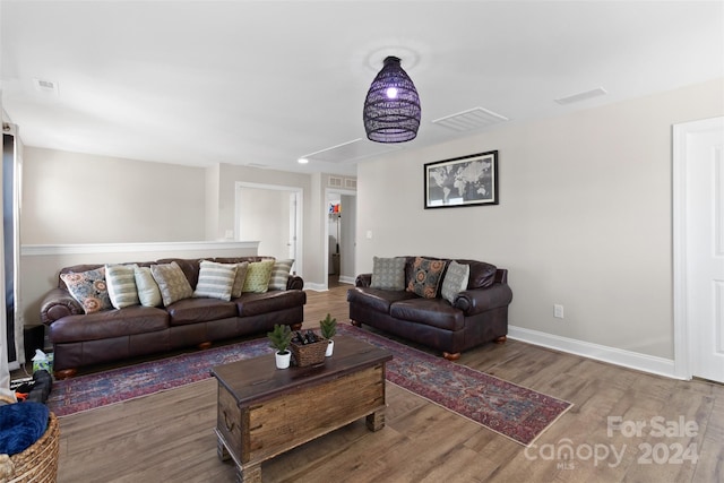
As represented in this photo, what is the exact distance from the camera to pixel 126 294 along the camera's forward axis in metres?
3.22

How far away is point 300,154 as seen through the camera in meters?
5.15

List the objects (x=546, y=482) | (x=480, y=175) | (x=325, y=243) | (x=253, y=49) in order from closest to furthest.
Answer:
1. (x=546, y=482)
2. (x=253, y=49)
3. (x=480, y=175)
4. (x=325, y=243)

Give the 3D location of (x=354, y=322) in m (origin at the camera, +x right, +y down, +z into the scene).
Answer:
(-0.09, 1.02, 4.32)

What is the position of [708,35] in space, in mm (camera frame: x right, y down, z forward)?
(2035, -1208, 2031)

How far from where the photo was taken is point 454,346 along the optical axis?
10.2 ft

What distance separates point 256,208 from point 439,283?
503 centimetres

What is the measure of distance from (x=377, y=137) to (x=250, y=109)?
1566mm

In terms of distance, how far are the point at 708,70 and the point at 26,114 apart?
586 centimetres

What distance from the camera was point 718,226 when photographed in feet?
8.66

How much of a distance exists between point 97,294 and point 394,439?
292 cm

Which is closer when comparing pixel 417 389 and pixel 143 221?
pixel 417 389

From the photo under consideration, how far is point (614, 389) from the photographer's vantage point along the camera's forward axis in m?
2.57

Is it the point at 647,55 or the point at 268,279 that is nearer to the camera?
the point at 647,55

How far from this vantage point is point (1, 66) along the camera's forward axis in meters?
2.39

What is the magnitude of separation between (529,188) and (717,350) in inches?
77.6

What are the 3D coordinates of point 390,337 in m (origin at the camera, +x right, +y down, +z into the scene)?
(0.32, 1.07, 3.86)

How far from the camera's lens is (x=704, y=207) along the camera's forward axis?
2691 mm

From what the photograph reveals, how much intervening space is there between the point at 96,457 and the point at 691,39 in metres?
4.09

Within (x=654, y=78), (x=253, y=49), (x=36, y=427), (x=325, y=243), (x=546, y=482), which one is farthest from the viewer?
(x=325, y=243)

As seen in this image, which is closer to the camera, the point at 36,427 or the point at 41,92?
the point at 36,427

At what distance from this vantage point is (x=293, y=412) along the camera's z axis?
68.6 inches

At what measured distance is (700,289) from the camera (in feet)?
8.98
